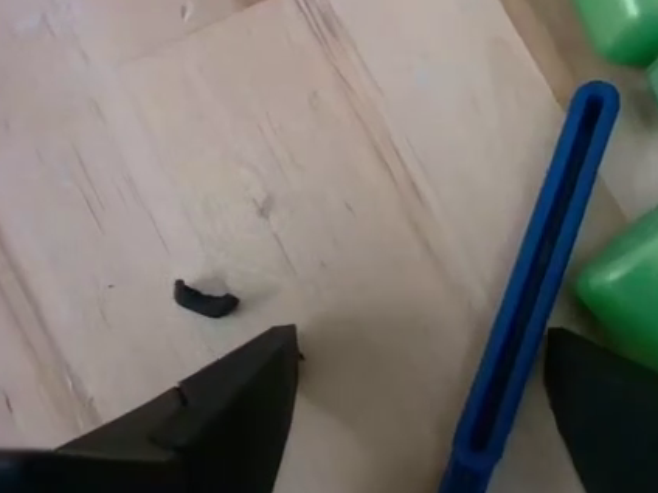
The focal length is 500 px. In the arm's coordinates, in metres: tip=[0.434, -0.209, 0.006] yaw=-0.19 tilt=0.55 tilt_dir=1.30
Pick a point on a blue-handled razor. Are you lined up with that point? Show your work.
Blue-handled razor: at (529, 312)
Going straight down, the gripper lands at: (423, 358)
Offset right in the picture: about 0.015 m
Offset up in the picture: about 0.007 m
Picture right, in the arm's axes = (cos(yaw), sin(yaw)) = (cos(-0.19), sin(-0.19)) = (0.982, -0.189)
Picture up, in the arm's axes = (-sin(yaw), cos(yaw)) = (0.189, 0.982)
Move = offset right * picture right + offset up * picture up = 0.015 * (0.982, -0.189) + 0.007 * (0.189, 0.982) = (0.016, 0.004) m
Goal = tip + move = (0.434, -0.209) + (0.016, 0.004) = (0.450, -0.205) m
Distance to move = sqrt(0.016^2 + 0.004^2) = 0.016 m
Lined up (within 0.02 m)? 0.016 < 0.02, so yes
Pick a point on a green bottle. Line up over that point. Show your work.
Green bottle: at (607, 275)
Going straight down, the gripper lands at: (423, 358)
Offset right in the picture: about 0.026 m
Offset up in the picture: about 0.012 m
Picture right, in the arm's axes = (cos(yaw), sin(yaw)) = (cos(-0.19), sin(-0.19)) = (0.982, -0.189)
Picture up, in the arm's axes = (-sin(yaw), cos(yaw)) = (0.189, 0.982)
Move = offset right * picture right + offset up * picture up = 0.026 * (0.982, -0.189) + 0.012 * (0.189, 0.982) = (0.028, 0.007) m
Goal = tip + move = (0.434, -0.209) + (0.028, 0.007) = (0.462, -0.202) m
Distance to move = sqrt(0.028^2 + 0.007^2) = 0.029 m
Lined up to begin with (within 0.02 m)? 0.029 >= 0.02, so no
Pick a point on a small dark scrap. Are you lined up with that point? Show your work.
Small dark scrap: at (202, 298)
Going straight down, the gripper lands at: (423, 358)
Offset right in the picture: about -0.042 m
Offset up in the picture: about 0.010 m
Picture right, in the arm's axes = (cos(yaw), sin(yaw)) = (cos(-0.19), sin(-0.19)) = (0.982, -0.189)
Picture up, in the arm's axes = (-sin(yaw), cos(yaw)) = (0.189, 0.982)
Move = offset right * picture right + offset up * picture up = -0.042 * (0.982, -0.189) + 0.010 * (0.189, 0.982) = (-0.039, 0.018) m
Goal = tip + move = (0.434, -0.209) + (-0.039, 0.018) = (0.395, -0.191) m
Distance to move = sqrt((-0.039)^2 + 0.018^2) = 0.043 m
Lined up (within 0.02 m)? 0.043 >= 0.02, so no
